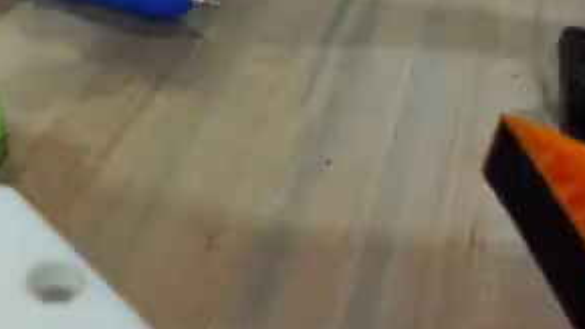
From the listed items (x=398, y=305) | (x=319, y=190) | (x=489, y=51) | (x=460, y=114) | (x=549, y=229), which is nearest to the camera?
(x=549, y=229)

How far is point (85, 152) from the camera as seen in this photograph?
41.1cm

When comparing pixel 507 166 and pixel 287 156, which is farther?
pixel 287 156

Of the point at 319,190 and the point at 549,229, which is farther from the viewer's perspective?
the point at 319,190

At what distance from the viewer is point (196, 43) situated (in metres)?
0.517

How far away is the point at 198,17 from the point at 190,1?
33mm

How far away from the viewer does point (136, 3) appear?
0.505 m

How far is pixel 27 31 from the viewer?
492 millimetres

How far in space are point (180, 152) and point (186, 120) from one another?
0.102 ft

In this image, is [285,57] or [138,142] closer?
[138,142]

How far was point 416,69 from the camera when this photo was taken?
535 millimetres

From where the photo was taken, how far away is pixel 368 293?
1.231ft

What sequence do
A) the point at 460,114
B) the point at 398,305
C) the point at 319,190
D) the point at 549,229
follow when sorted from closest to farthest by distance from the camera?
the point at 549,229
the point at 398,305
the point at 319,190
the point at 460,114

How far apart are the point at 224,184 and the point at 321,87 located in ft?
0.395

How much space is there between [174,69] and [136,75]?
0.027 m

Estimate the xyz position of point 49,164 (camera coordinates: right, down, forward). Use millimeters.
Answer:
(-135, 1, 397)

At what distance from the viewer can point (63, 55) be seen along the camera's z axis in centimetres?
47.6

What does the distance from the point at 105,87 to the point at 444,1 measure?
0.995ft

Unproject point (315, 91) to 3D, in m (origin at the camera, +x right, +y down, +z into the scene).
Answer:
(0.015, -0.048, 0.496)

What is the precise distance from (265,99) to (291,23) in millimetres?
103

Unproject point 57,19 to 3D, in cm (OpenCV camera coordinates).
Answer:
(-17.0, -10.5, 51.0)

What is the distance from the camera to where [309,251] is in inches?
15.27

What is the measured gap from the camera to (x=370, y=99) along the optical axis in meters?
0.498
